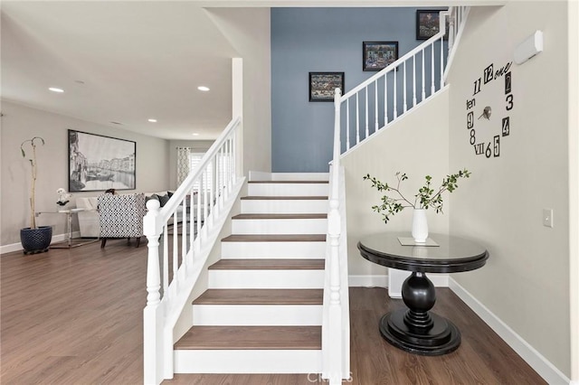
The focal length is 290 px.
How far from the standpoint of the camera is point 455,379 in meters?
1.80

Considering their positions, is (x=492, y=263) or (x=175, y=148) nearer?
(x=492, y=263)

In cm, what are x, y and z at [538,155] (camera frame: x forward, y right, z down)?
(187, 160, -23)

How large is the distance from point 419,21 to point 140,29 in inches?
153

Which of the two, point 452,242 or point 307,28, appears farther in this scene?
point 307,28

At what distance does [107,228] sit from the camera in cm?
534

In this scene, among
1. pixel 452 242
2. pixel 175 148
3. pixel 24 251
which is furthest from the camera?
pixel 175 148

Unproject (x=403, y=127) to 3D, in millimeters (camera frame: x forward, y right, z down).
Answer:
(3287, 1285, -727)

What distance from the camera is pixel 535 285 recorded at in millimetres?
1917

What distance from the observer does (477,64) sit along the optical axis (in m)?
2.66

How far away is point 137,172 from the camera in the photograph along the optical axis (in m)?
8.23

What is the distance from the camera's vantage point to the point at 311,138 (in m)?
4.59

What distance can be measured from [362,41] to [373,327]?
3.99 m

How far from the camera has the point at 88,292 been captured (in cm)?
319

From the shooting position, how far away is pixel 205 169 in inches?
88.4

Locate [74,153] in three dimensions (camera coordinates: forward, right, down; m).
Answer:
(6.20, -4.55, -0.83)

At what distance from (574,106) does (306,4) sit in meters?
1.83

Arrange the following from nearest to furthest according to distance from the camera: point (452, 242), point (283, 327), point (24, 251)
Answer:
point (283, 327) → point (452, 242) → point (24, 251)

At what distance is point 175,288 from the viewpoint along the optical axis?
2.02m

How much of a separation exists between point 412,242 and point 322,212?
101cm

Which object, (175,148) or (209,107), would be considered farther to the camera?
(175,148)

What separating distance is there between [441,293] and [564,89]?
228cm

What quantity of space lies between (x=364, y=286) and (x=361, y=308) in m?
0.62
